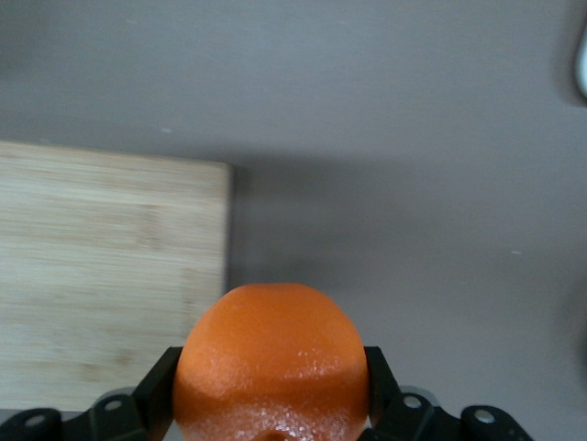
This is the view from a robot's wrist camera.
camera to the orange seen at (271, 363) distance pls -> About 5 in.
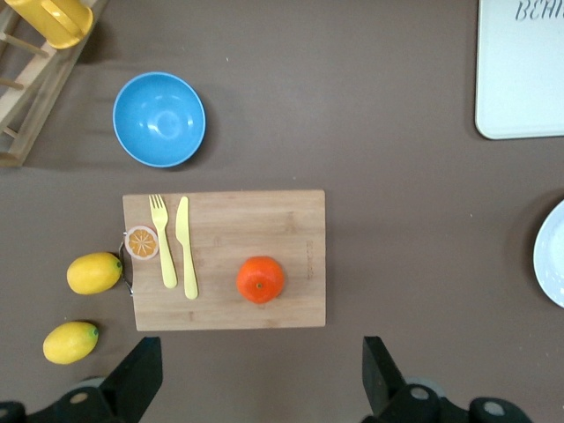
camera to the orange seen at (261, 279) distance pls -> About 20 in.
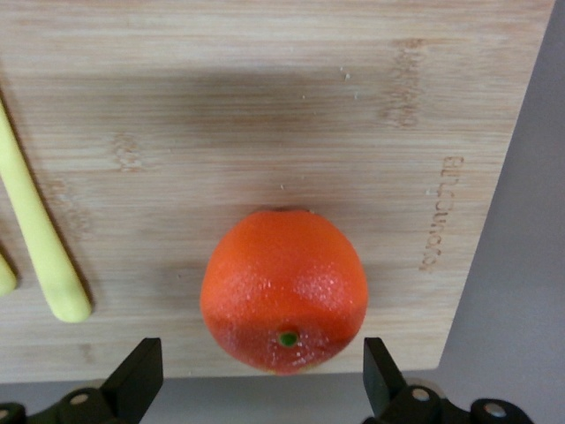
camera to the orange seen at (284, 290) distance pls -> About 5 in.
